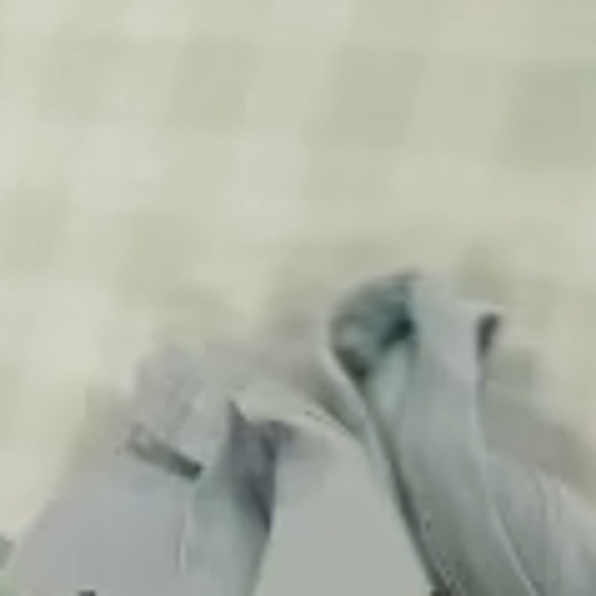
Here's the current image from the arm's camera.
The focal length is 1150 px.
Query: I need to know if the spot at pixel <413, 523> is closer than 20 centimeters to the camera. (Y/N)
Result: N
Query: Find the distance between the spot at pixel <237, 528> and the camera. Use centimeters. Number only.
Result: 40.9
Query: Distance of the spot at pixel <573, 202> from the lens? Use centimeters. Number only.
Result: 40.8
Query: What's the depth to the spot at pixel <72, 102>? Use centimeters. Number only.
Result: 53.2
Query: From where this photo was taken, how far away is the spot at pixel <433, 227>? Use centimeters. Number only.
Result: 43.2
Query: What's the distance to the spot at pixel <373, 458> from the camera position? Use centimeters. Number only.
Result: 38.9
